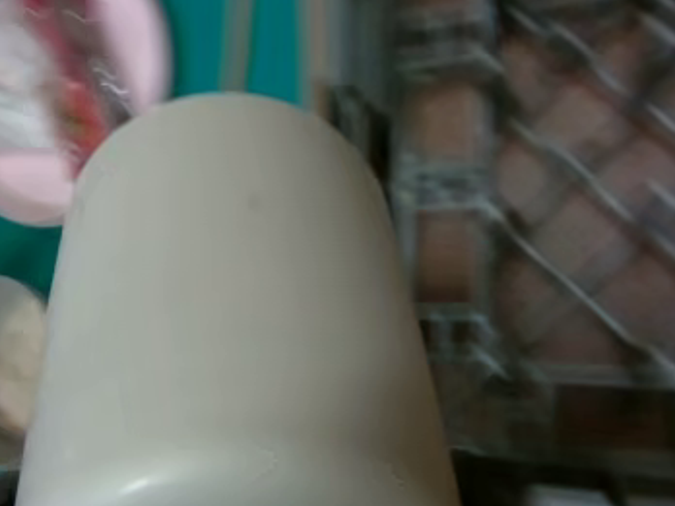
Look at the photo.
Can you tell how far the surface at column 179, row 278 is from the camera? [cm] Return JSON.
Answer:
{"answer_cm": 8.2}
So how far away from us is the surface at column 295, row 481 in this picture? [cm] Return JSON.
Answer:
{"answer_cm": 6.6}
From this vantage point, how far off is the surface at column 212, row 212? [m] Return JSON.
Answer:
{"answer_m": 0.091}
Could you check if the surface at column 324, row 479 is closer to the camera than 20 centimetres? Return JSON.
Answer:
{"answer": true}
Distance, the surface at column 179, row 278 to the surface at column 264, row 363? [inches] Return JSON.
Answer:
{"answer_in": 0.7}
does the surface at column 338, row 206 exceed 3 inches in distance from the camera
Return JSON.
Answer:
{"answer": true}
